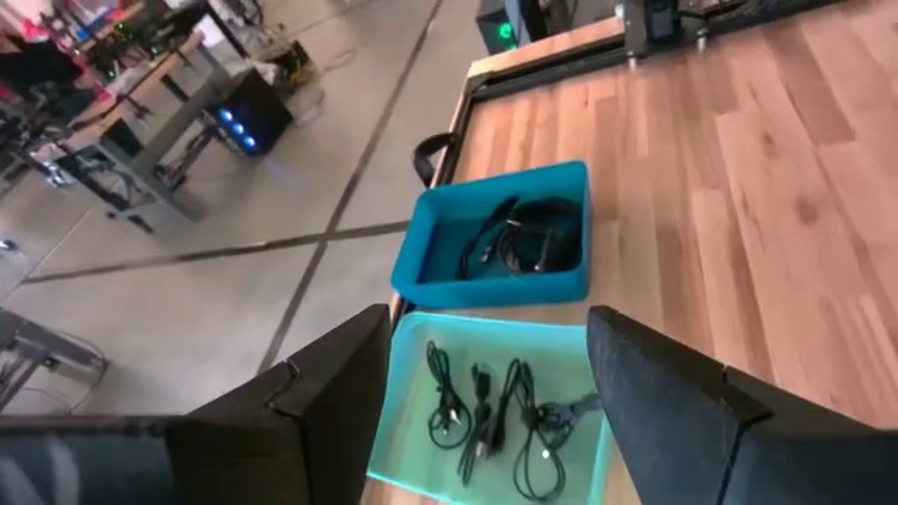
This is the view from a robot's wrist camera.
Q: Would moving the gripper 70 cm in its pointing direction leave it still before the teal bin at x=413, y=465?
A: No
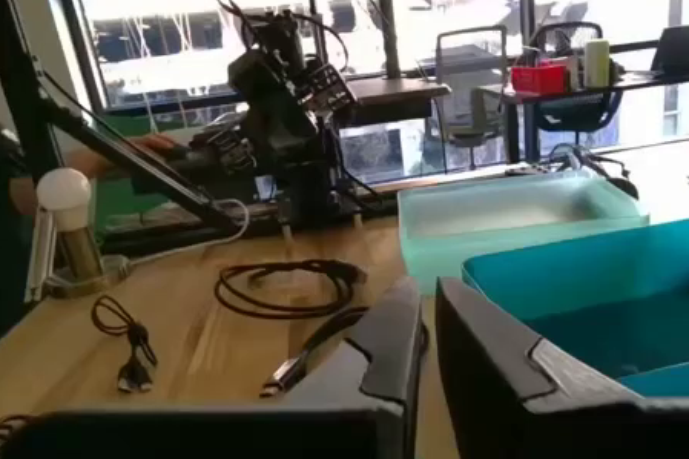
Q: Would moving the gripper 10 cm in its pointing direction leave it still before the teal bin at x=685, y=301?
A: Yes
